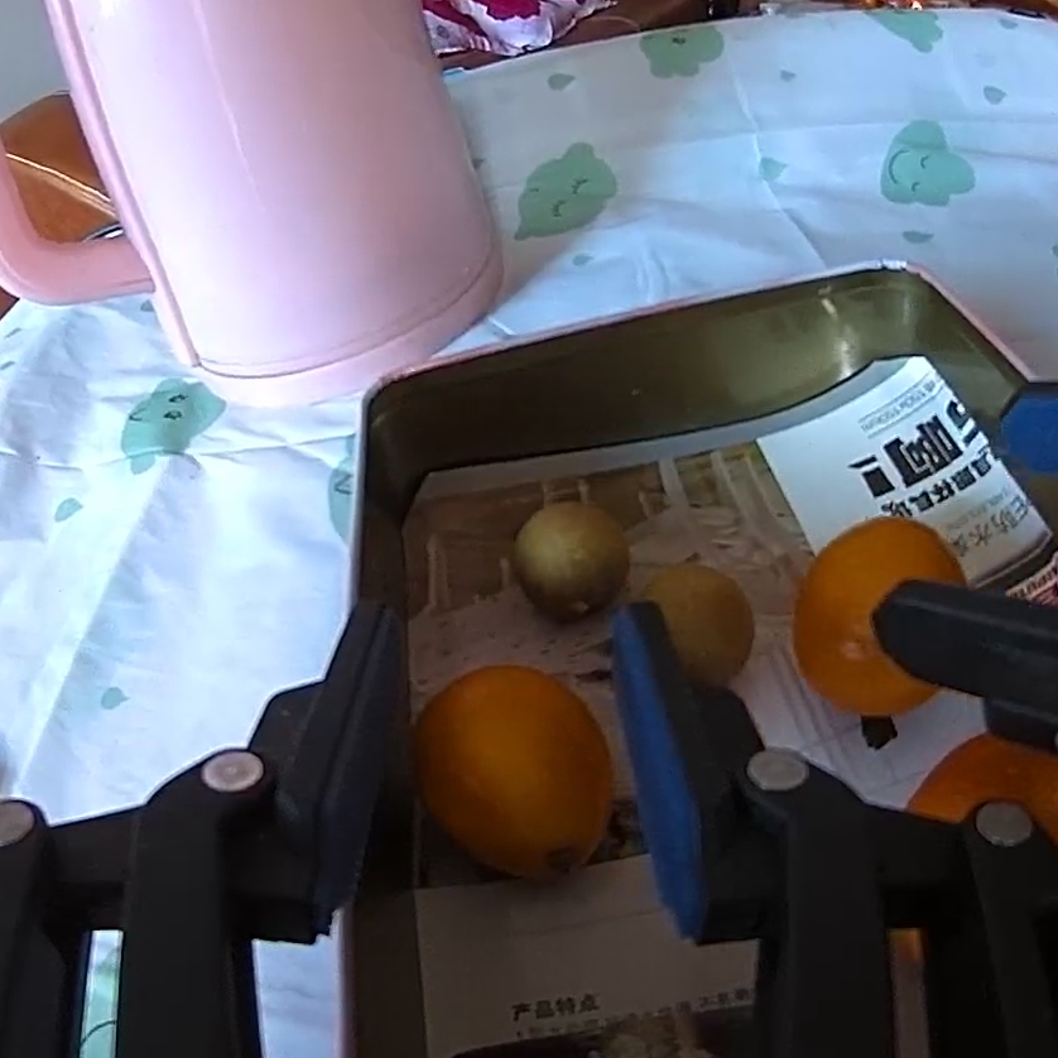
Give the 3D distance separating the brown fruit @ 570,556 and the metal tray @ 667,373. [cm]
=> Approximately 6.1 centimetres
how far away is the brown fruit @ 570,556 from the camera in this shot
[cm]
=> Approximately 16.3 centimetres
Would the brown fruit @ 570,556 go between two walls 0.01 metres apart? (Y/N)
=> N
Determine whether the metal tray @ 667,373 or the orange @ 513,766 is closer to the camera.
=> The orange
